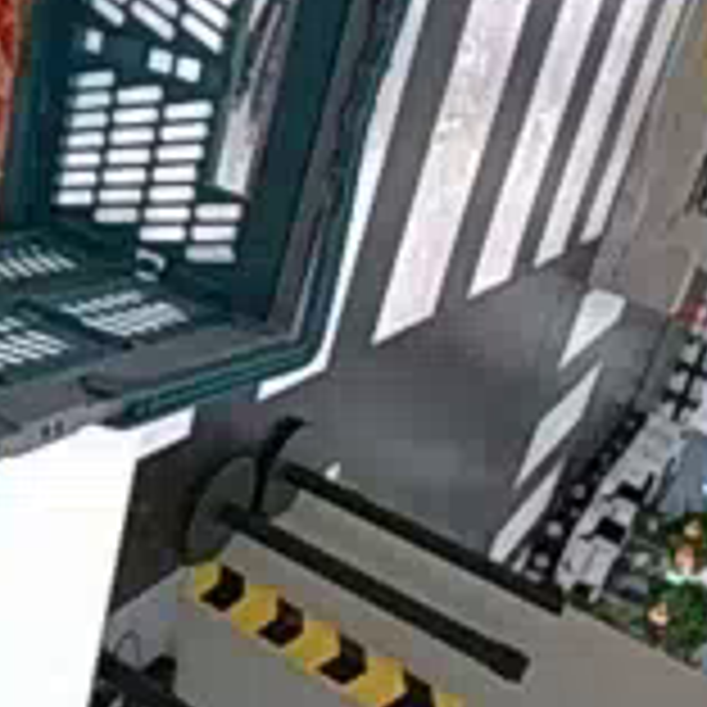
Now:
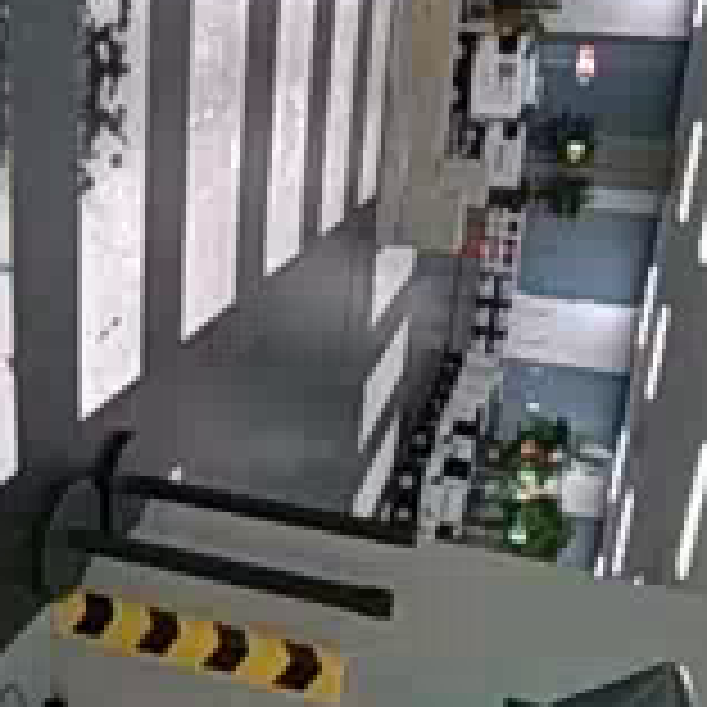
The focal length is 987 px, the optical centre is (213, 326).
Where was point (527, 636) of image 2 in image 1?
out of view
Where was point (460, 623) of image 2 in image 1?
[587, 706]
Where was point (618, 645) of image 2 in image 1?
out of view
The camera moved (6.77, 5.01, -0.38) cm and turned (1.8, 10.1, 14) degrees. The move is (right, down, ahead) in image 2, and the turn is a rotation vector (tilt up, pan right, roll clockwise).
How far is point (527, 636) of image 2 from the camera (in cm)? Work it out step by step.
Match in image 1: out of view, so can't triangulate
Depth: about 261.9 cm
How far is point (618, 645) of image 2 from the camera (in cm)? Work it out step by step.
Match in image 1: out of view, so can't triangulate
Depth: about 259.1 cm
